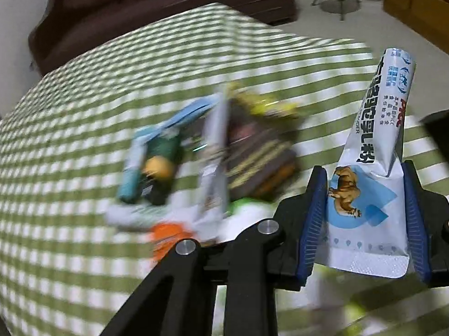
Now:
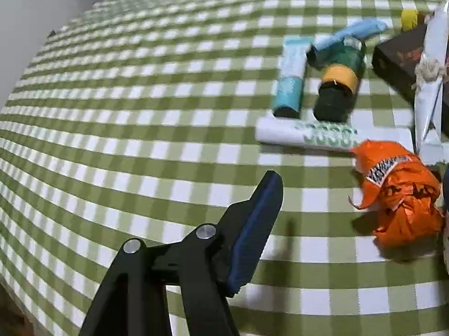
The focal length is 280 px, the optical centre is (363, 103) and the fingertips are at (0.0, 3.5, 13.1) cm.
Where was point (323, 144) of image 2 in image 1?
[143, 226]
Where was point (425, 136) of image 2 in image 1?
[200, 216]
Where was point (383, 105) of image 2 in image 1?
[192, 186]
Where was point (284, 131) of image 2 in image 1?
[121, 216]
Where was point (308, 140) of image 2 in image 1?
[133, 223]
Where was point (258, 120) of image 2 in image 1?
[110, 207]
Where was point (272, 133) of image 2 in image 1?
[115, 218]
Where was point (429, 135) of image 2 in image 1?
[206, 214]
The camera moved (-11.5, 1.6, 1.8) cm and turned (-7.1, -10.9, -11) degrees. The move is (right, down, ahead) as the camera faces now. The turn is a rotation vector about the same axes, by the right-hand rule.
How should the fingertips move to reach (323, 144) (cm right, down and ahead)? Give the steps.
In image 1: (143, 226)
Lens distortion: too large to triangulate
Depth ≈ 16.0 cm
Right of the camera = (x - centre x) × depth / focal length = (323 - 363) × 16.0 / 280 = -2.3 cm
Down from the camera = (y - centre y) × depth / focal length = (144 - 103) × 16.0 / 280 = 2.3 cm
Offset = (right, down, depth) - fingertips = (-2.3, 2.3, 16.0) - (0.0, 3.5, 13.1) = (-2.3, -1.2, 2.9) cm
Between the fingers? no
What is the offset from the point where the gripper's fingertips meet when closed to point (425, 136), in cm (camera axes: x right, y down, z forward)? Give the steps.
In image 1: (200, 216)
Lens distortion: too large to triangulate
Depth ≈ 14.7 cm
Right of the camera = (x - centre x) × depth / focal length = (425 - 363) × 14.7 / 280 = 3.3 cm
Down from the camera = (y - centre y) × depth / focal length = (136 - 103) × 14.7 / 280 = 1.7 cm
Offset = (right, down, depth) - fingertips = (3.3, 1.7, 14.7) - (0.0, 3.5, 13.1) = (3.3, -1.8, 1.6) cm
Between the fingers? no
